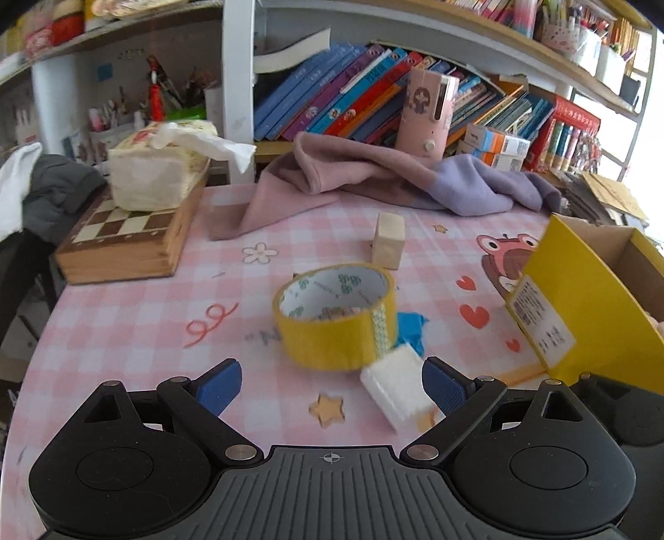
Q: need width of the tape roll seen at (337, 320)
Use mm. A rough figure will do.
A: 83 millimeters
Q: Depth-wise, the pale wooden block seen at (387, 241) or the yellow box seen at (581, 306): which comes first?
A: The yellow box
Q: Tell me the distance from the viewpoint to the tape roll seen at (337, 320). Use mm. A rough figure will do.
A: 190 millimeters
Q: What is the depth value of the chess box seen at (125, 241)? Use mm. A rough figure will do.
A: 252 millimeters
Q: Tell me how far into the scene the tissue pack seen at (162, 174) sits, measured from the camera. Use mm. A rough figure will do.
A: 260 millimeters
